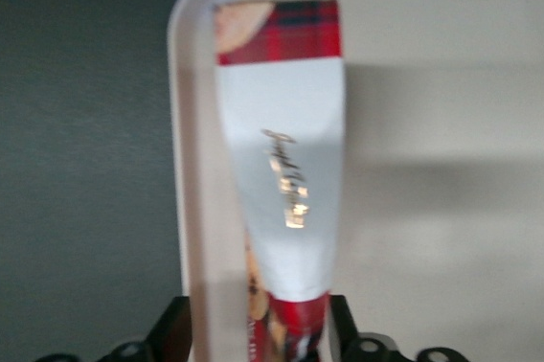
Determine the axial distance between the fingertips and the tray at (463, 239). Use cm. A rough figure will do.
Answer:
Roughly 4 centimeters ahead of the tips.
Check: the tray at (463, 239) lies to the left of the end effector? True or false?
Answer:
false
